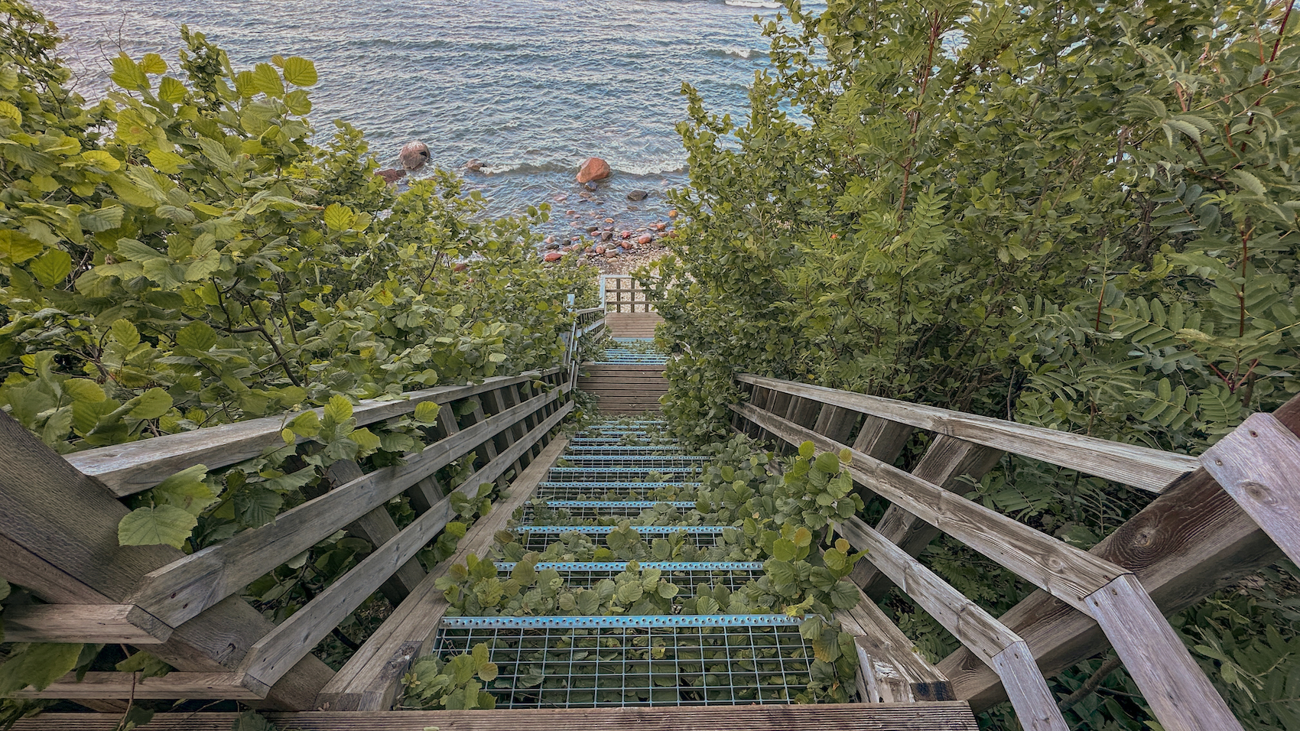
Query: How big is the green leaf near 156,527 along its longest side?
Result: 10.7 cm.
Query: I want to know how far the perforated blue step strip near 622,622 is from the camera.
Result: 136.3 cm.
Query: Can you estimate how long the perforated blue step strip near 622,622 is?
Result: 85.0 cm.
